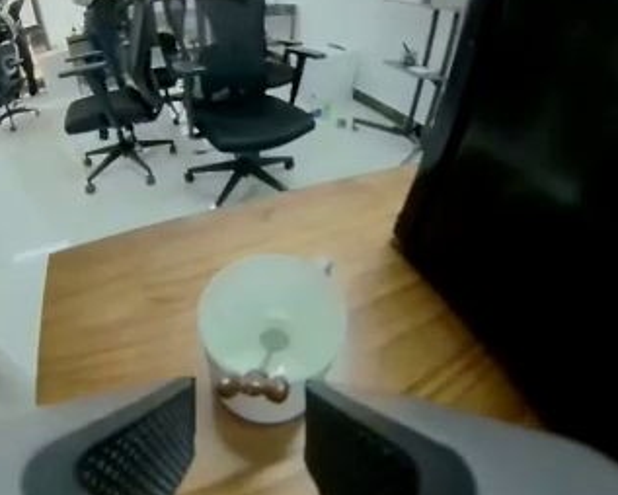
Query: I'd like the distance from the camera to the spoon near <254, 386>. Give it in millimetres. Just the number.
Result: 106
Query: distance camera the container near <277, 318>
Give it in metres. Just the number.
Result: 0.152
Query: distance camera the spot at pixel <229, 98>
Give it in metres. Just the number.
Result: 1.437
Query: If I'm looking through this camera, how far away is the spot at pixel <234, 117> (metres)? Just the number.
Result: 1.260
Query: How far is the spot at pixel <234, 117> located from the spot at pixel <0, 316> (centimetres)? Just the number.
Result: 145.1
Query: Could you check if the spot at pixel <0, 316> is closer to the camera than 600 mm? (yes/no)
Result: no
